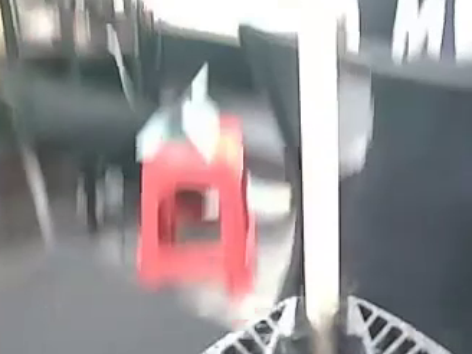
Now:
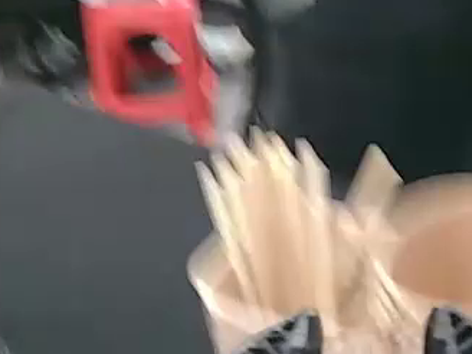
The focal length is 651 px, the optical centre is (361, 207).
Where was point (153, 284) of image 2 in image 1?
out of view
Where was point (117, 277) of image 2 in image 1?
out of view
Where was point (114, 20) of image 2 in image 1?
[167, 176]
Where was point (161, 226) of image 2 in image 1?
out of view
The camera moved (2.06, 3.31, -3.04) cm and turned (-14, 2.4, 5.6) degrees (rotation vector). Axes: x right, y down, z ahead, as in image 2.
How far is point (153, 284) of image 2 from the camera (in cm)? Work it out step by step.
Same point in image 1: out of view, so can't triangulate
Depth by eye ~ 45.4 cm
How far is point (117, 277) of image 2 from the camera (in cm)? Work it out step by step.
Same point in image 1: out of view, so can't triangulate
Depth by eye ~ 46.1 cm
